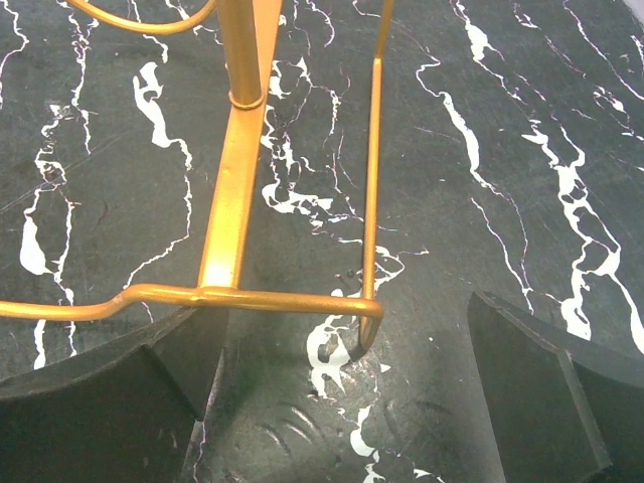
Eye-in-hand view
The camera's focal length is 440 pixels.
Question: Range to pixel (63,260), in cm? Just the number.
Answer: 18.0

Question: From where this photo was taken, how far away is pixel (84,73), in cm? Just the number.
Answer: 22.0

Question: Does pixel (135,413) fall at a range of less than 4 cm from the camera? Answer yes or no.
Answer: no

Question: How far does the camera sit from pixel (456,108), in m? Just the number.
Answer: 0.221

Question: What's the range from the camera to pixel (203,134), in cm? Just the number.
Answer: 20.8

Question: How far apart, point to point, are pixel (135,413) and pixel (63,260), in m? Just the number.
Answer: 0.113

